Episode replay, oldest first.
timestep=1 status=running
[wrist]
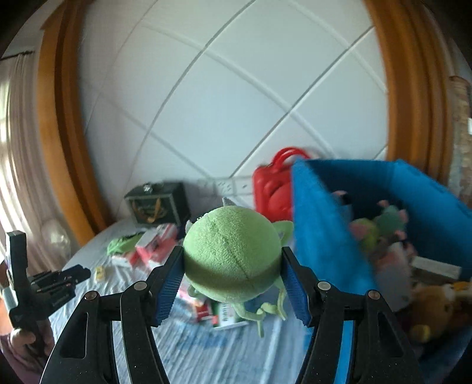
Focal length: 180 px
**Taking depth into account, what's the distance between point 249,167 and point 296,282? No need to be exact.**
around 555 millimeters

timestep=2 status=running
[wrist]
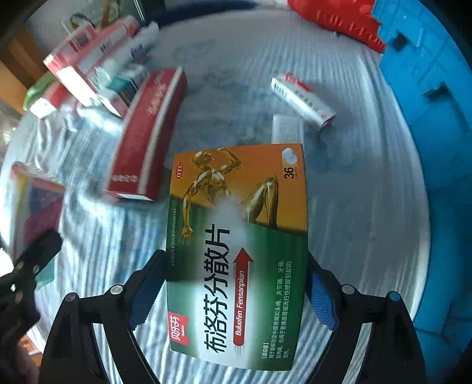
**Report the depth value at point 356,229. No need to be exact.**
around 138 millimeters

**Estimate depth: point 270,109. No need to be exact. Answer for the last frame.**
around 159 millimeters

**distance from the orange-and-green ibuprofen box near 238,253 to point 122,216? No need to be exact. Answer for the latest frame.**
around 99 millimeters

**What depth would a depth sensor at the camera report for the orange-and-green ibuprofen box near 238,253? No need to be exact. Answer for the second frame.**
around 90 millimeters

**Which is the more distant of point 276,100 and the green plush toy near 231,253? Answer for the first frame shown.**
point 276,100

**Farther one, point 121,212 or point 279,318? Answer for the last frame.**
point 121,212

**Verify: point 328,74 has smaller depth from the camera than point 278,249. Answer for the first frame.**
no

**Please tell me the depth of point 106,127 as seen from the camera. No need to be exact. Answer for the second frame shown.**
around 143 millimeters

